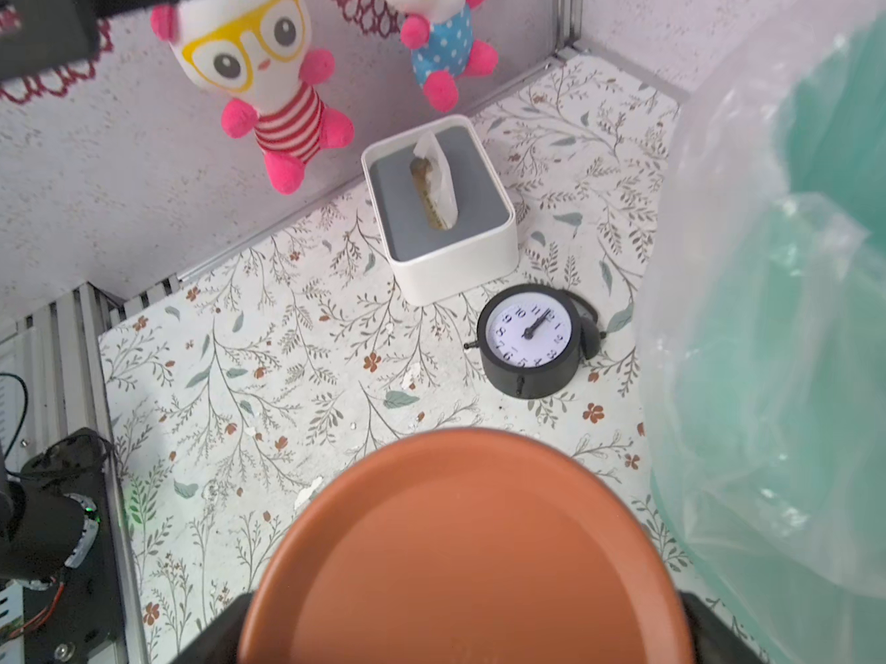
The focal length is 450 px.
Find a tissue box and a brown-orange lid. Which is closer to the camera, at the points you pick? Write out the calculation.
Tissue box: pixel (442, 261), depth ≈ 40.9 cm
Brown-orange lid: pixel (465, 632), depth ≈ 8.4 cm
Depths: 8.4 < 40.9
Closer: brown-orange lid
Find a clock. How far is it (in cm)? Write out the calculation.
Pixel: (535, 328)
Edges: (490, 381), (575, 294)
Size in the image = √((575 - 490)² + (381 - 294)²) = 122 px
Real size ≈ 9.8 cm
Distance = focal length · real size / size in the image = 450 · 9.8 / 122 = 36.1 cm
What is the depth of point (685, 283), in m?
0.13
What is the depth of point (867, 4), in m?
0.14
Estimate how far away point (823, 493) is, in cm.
10.7
